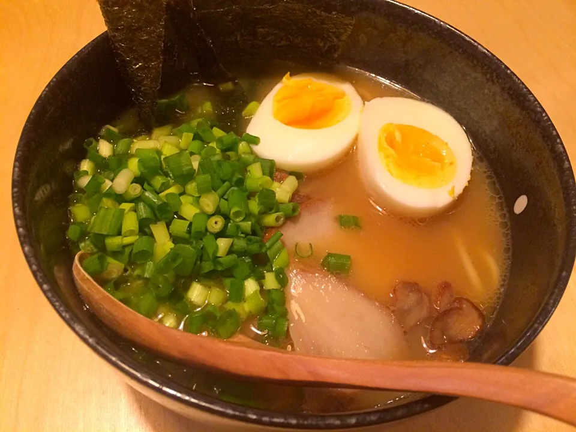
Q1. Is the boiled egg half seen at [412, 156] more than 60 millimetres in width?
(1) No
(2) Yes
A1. 1

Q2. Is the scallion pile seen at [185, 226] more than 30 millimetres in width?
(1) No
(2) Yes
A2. 2

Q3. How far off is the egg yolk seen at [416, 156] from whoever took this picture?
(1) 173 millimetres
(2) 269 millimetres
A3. 2

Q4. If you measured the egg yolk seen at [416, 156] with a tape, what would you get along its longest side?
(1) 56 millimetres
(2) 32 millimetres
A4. 2

